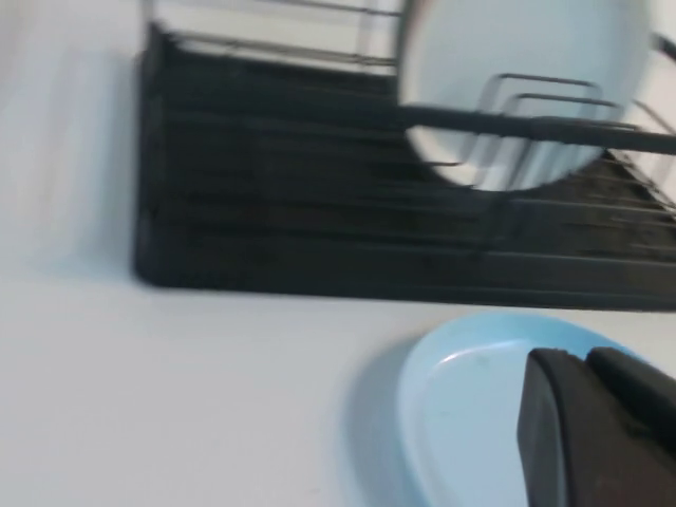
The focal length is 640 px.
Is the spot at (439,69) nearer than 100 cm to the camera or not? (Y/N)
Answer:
Y.
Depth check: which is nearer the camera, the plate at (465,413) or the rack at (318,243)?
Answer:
The plate.
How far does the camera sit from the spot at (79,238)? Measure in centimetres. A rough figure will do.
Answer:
About 42 cm.
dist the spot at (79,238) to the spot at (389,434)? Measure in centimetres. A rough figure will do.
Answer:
About 24 cm.
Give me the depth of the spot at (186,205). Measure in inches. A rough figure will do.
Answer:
About 17 in.
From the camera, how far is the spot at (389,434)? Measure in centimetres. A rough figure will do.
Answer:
About 33 cm.
